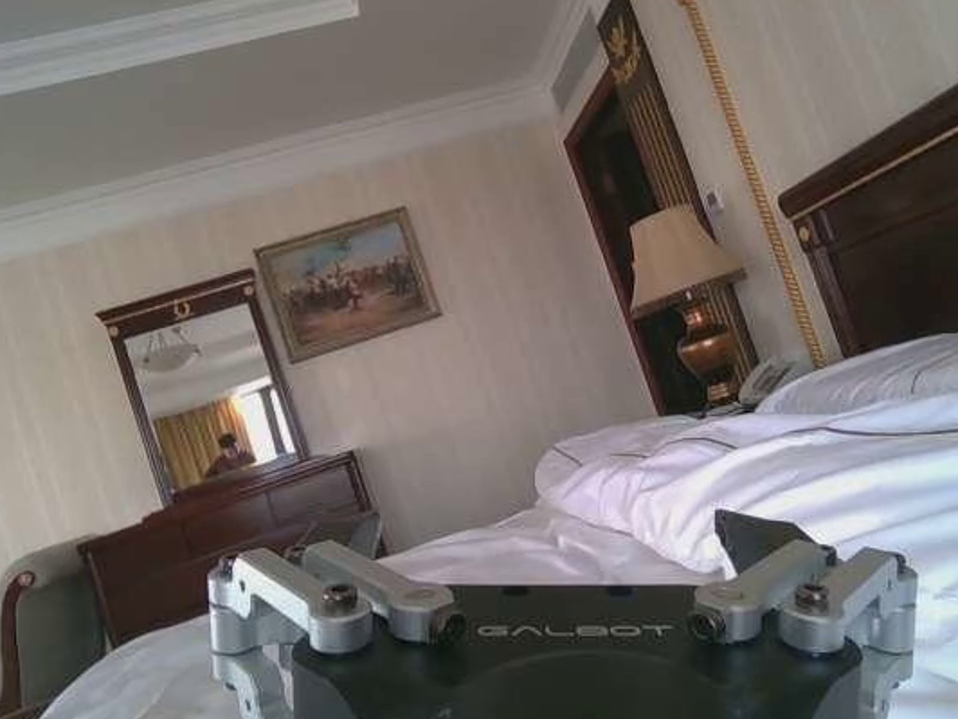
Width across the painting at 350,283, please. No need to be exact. Around 0.8 meters
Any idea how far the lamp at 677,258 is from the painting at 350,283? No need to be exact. Around 1.8 meters
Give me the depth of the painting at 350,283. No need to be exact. Around 3.6 meters
